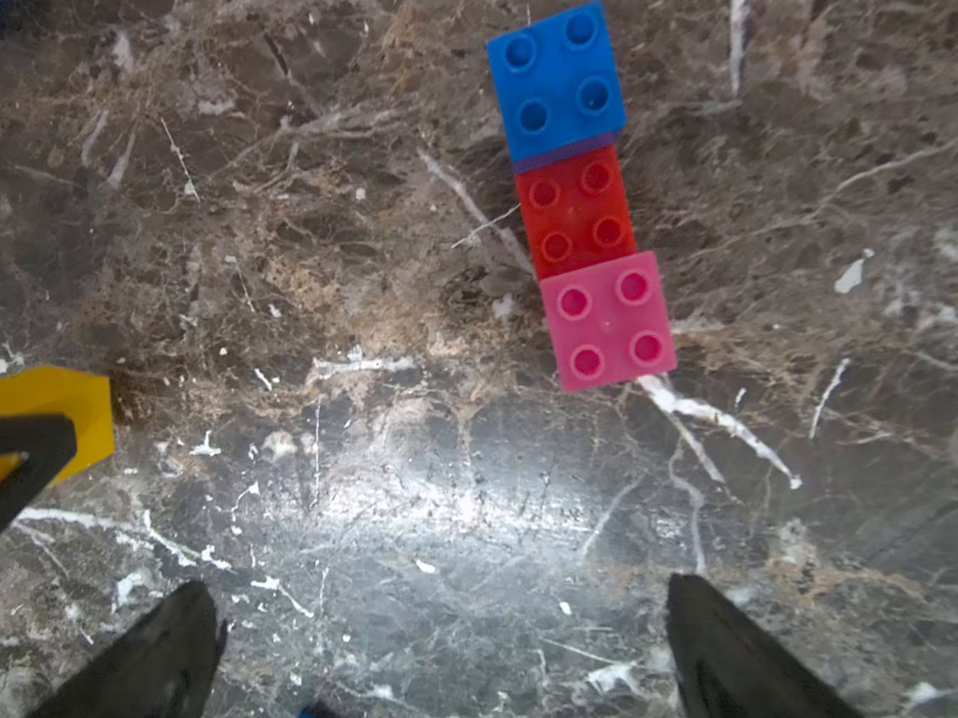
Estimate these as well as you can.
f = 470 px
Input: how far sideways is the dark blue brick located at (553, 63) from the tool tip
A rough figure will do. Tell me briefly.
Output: Something like 3 centimetres to the right.
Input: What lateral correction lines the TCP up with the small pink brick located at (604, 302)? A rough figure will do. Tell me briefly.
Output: Something like 5 centimetres to the right.
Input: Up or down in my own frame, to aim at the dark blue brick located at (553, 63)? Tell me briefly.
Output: Up, toward the dark blue brick located at (553, 63).
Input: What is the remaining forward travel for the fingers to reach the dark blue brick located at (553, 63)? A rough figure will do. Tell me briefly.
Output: Around 9 centimetres forward.
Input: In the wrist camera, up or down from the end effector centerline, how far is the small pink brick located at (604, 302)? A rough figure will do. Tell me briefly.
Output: Should be 4 centimetres up.
